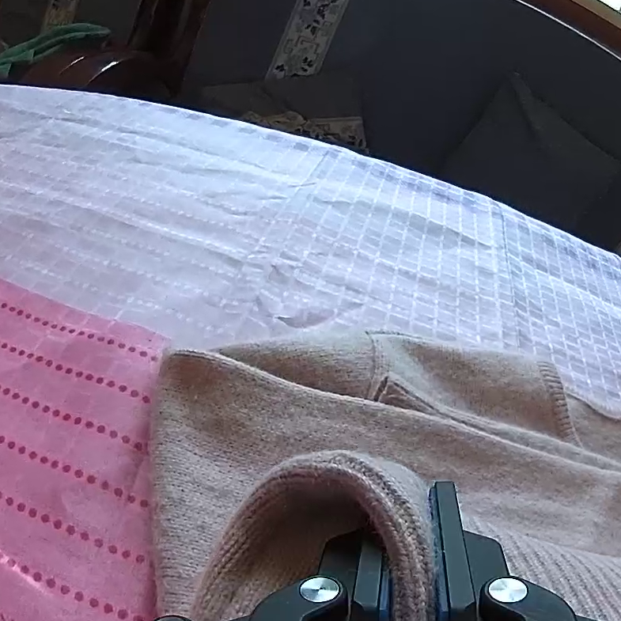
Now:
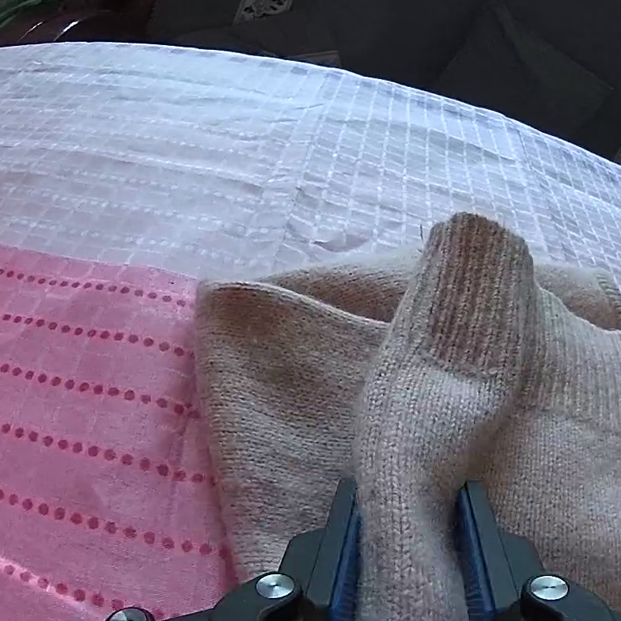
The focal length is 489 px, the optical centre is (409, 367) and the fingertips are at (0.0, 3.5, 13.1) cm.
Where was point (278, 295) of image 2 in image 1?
[218, 362]
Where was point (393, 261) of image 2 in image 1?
[338, 341]
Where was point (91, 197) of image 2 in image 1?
[95, 254]
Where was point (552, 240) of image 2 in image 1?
[510, 326]
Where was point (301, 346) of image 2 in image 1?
[232, 404]
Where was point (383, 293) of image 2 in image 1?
[321, 369]
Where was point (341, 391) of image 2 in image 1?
[262, 442]
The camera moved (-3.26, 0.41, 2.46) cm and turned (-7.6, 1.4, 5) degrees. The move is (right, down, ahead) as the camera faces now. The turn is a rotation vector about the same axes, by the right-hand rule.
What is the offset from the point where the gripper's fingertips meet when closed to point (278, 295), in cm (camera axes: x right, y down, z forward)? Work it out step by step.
Same point in image 1: (218, 362)
Lens distortion: too large to triangulate
Depth ≈ 14.7 cm
Right of the camera ≈ -4.1 cm
Down from the camera ≈ -2.3 cm
From the fingertips = (right, down, depth) - fingertips = (-4.1, -2.3, 14.7) - (0.0, 3.5, 13.1) = (-4.1, -5.8, 1.6) cm
Between the fingers? no
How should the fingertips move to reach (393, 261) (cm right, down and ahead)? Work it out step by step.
Same point in image 1: (338, 341)
Lens distortion: small
Without the rotation = (338, 341) rotated by (7.6, -1.4, -5) degrees = (320, 282)
Disparity in x = 320 - 393 = -73 px
Pixels from centre = 320 - 409 = -89 px
Depth = (focal length * move right - pixels from centre * move ahead) / disparity = (489 * (-3.26) - (-89) * 2.46) / (-73) = (-1594.14 - (-218.94)) / (-73) = -1375.2 / (-73) = 18.8 cm
Right of the camera = (x - centre x) * depth / focal length = (393 - 409) * 18.8 / 489 = -0.6 cm
Down from the camera = (y - centre y) * depth / focal length = (261 - 367) * 18.8 / 489 = -4.1 cm
From the fingertips = (right, down, depth) - fingertips = (-0.6, -4.1, 18.8) - (0.0, 3.5, 13.1) = (-0.6, -7.6, 5.7) cm
Between the fingers? no
